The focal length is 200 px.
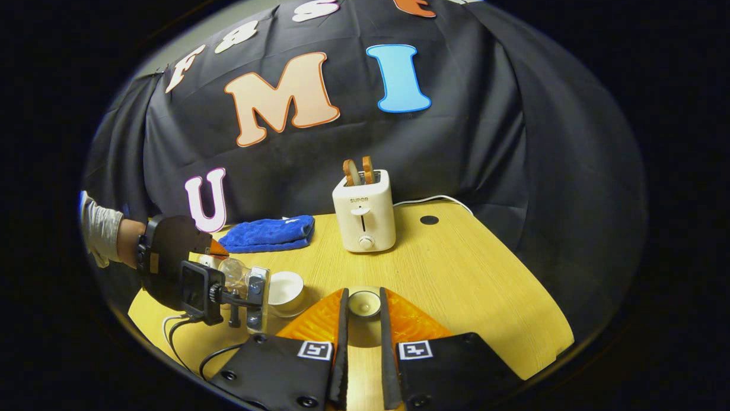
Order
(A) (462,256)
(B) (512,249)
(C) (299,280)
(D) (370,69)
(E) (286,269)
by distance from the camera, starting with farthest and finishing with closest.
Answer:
(B) (512,249)
(D) (370,69)
(E) (286,269)
(A) (462,256)
(C) (299,280)

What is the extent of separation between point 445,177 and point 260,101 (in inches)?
27.24

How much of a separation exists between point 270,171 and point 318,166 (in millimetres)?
191

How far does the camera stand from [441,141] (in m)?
0.52

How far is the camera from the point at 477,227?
43.4 centimetres

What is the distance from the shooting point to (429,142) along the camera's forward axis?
53.0 centimetres

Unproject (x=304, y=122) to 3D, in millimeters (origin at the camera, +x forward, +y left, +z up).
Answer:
(548, 197, 308)

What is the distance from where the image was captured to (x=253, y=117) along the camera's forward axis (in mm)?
515

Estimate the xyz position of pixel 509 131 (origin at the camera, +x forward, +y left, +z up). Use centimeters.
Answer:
(46.5, -49.0, 29.1)

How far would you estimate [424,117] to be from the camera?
501mm

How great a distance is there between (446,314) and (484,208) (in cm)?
51.0

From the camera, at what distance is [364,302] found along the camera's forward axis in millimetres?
126

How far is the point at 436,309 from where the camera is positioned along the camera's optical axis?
0.24 metres

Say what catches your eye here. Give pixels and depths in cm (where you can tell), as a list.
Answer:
- yellow wooden counter [472,288]: 25.8 cm
- folded blue cloth [269,233]: 54.1 cm
- toaster [364,211]: 36.8 cm
- small glass teacup lid [363,302]

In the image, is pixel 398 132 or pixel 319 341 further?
pixel 398 132

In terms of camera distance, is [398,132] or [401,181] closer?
[398,132]

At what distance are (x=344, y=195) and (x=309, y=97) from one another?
41.8cm

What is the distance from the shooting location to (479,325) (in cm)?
18.2
